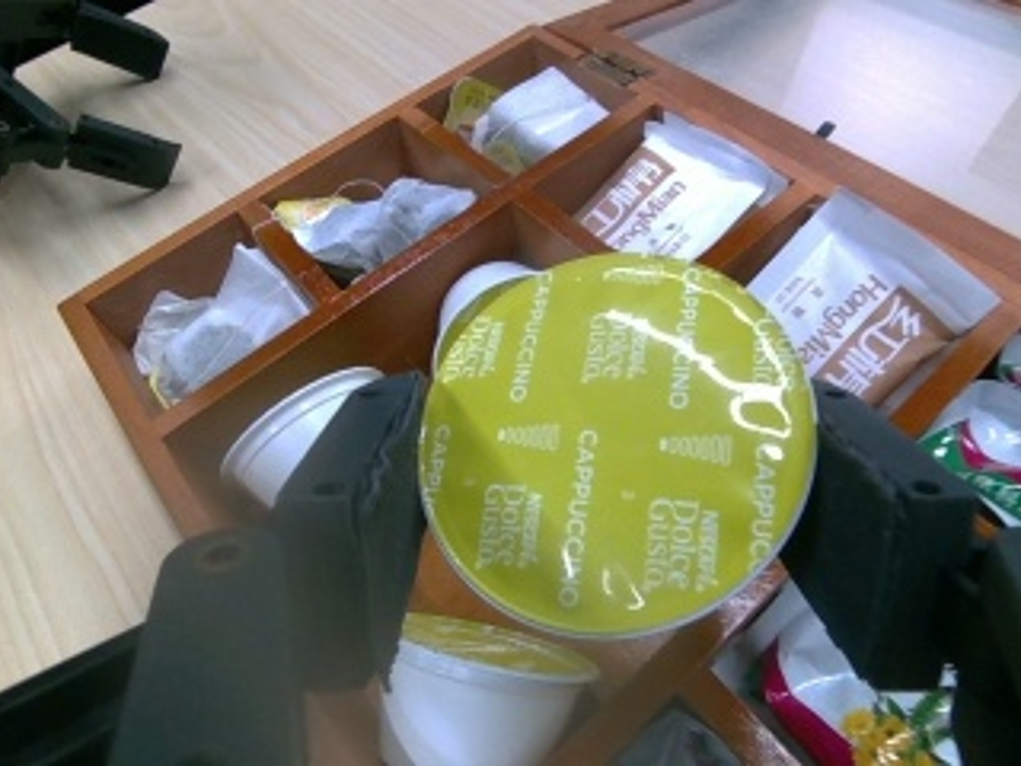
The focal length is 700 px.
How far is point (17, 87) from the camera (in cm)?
27.5
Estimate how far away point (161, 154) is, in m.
0.30
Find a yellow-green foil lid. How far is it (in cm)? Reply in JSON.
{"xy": [617, 451], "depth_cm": 8.4}
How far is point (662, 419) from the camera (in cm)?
8.5
